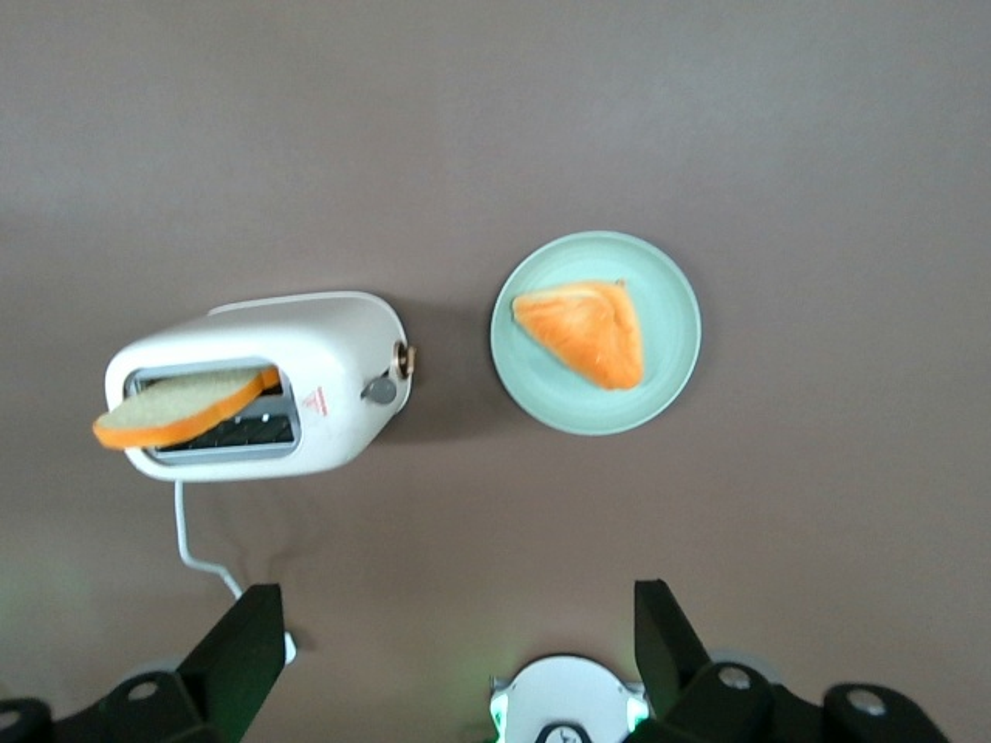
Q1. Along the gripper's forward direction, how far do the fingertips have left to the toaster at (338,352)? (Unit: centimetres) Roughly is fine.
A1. 32

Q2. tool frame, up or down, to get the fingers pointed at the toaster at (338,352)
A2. up

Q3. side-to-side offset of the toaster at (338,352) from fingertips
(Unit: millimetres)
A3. left by 122

